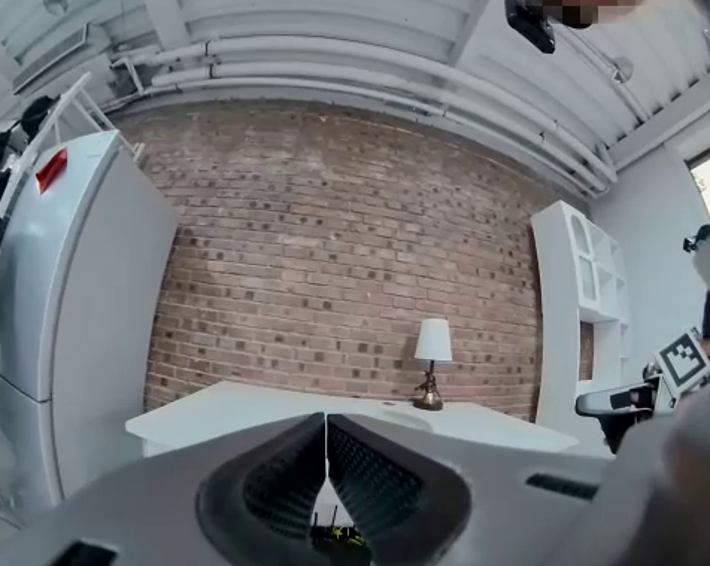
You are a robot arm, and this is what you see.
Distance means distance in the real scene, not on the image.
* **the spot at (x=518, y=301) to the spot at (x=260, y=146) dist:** 1.76 m.
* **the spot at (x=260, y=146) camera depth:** 1.14 m.
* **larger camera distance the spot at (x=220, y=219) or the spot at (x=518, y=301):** The spot at (x=518, y=301).
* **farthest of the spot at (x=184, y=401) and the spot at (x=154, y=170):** The spot at (x=154, y=170).
